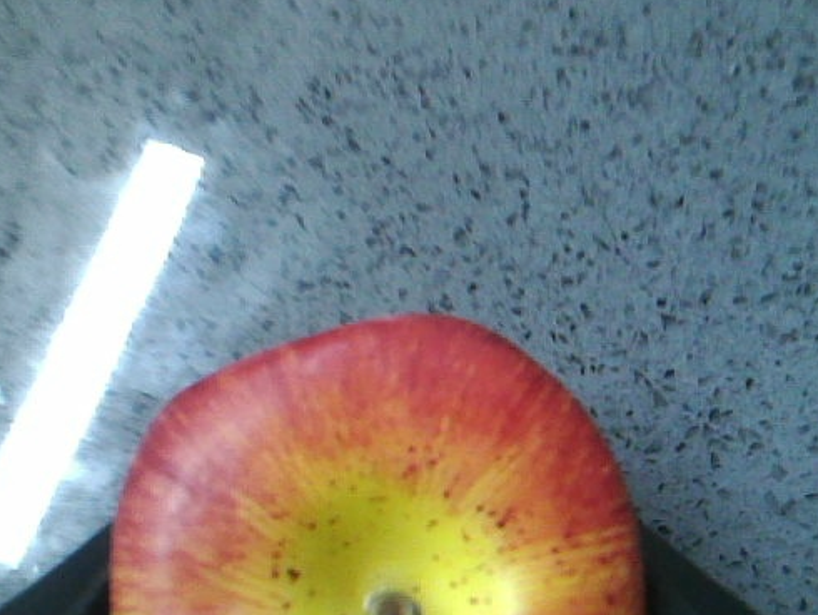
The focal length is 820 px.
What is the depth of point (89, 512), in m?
0.18
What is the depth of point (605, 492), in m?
0.10
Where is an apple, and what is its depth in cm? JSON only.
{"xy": [379, 587], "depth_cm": 9.4}
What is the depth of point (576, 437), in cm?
10.1
